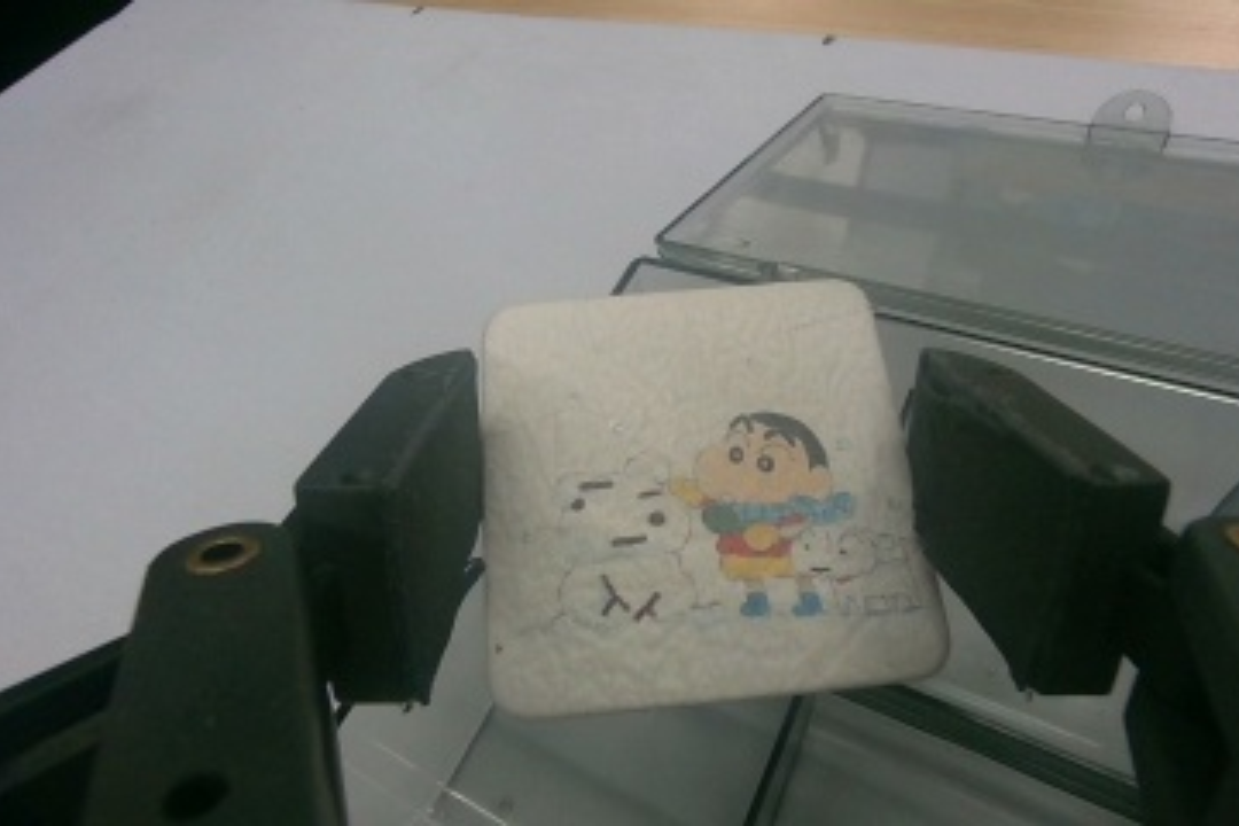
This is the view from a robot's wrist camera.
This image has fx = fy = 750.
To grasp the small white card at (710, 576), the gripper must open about five centimetres.
